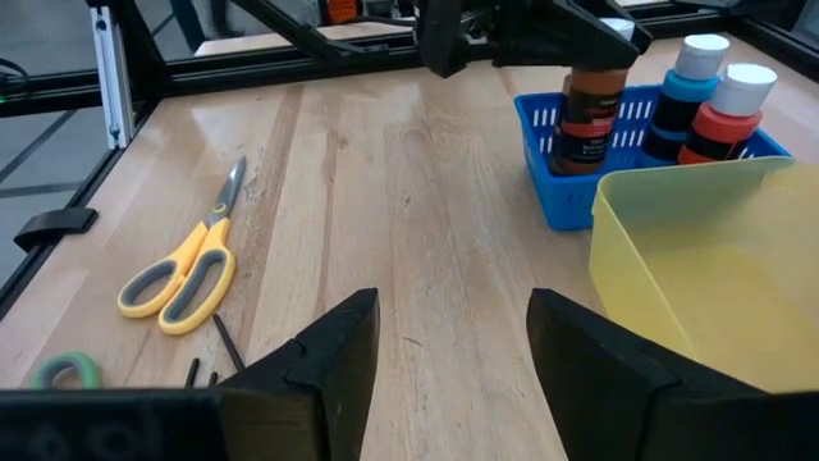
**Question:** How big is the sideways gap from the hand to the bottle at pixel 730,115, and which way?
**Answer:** 187 mm to the right.

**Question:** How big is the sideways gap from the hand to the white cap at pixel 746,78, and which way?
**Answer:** 186 mm to the right.

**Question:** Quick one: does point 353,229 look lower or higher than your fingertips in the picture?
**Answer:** Higher.

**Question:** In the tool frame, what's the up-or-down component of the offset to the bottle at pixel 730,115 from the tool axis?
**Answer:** 34 mm up.

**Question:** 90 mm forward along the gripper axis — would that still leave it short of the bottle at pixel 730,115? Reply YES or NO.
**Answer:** YES.

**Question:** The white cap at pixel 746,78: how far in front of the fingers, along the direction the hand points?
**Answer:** 163 mm.

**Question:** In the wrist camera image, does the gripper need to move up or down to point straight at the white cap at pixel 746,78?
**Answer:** Up.

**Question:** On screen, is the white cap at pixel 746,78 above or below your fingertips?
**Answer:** Above.

